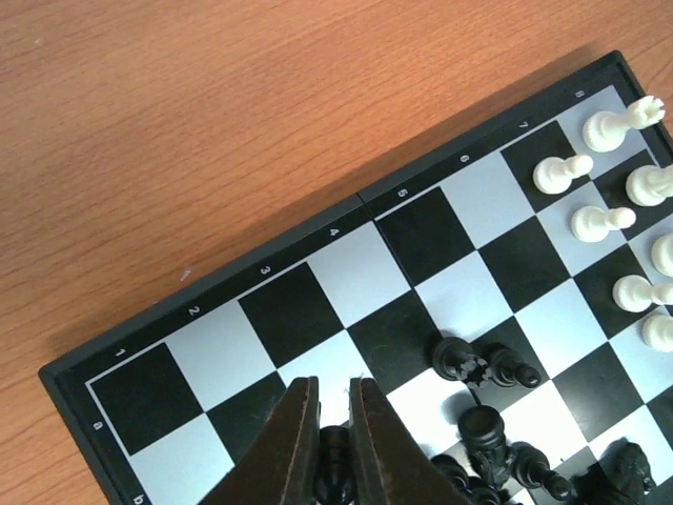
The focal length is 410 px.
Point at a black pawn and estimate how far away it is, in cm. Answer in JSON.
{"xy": [531, 472], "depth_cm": 16.0}
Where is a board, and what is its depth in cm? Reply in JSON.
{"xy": [452, 246], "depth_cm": 17.2}
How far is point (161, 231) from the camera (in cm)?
17.7
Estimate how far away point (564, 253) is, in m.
0.177
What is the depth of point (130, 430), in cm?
15.4
